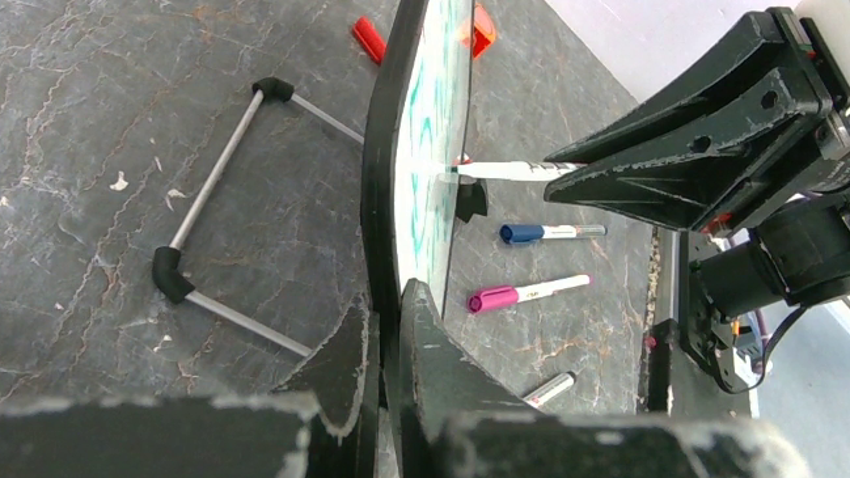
**Question:** Right or left: which way to slide the gripper toward the marker at 494,297?
**Answer:** right

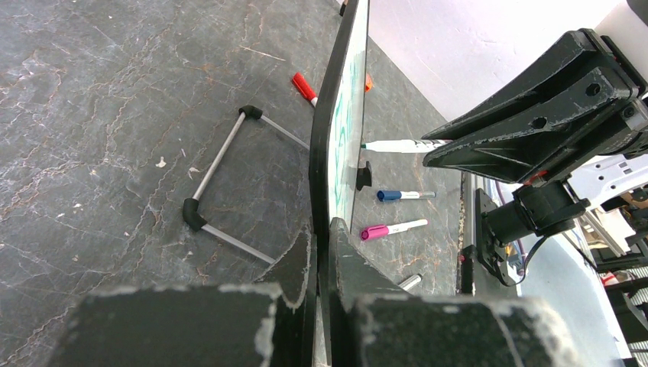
**Question:** Right or left: which way to slide the gripper toward the white marker at 406,145?
**Answer:** right

